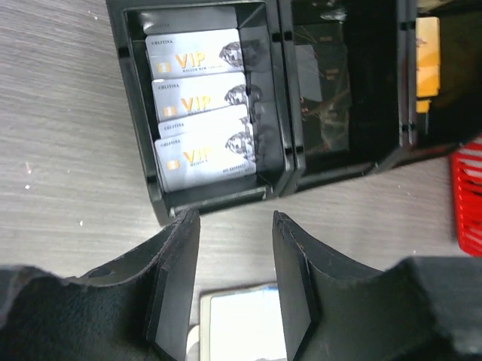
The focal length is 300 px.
Q1. How far left/right must the TCP travel to sit in line with the thin whitish credit card seen at (184, 97), in meters? Leave out the unit. Count right as positive.
A1. -0.048

Q2. tcp to the thin whitish credit card seen at (184, 97) along the approach axis, how far
(Unit: meters) Leave out the unit.
A2. 0.152

